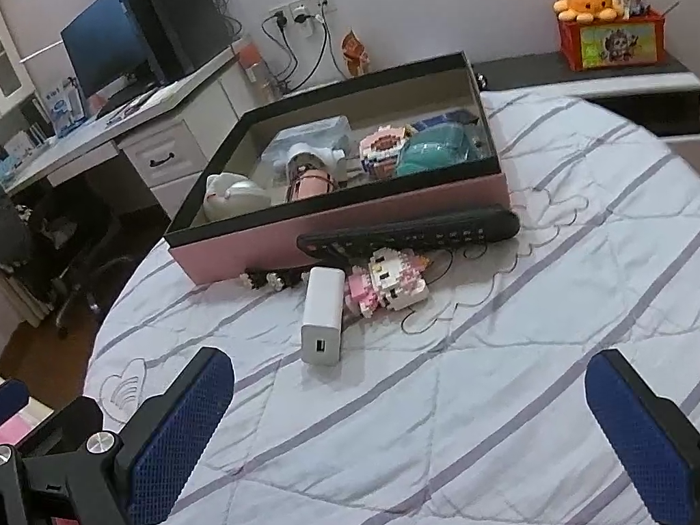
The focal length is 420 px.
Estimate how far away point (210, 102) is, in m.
1.18
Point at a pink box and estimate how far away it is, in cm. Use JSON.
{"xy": [346, 224], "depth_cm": 29.4}
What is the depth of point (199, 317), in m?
0.31
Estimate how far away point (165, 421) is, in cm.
7.2
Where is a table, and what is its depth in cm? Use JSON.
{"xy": [449, 450], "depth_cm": 18.7}
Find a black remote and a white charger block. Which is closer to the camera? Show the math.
Black remote: pixel (415, 234), depth ≈ 27.0 cm
White charger block: pixel (324, 316), depth ≈ 23.8 cm
Compare the depths: 23.8 < 27.0
Closer to the camera: white charger block
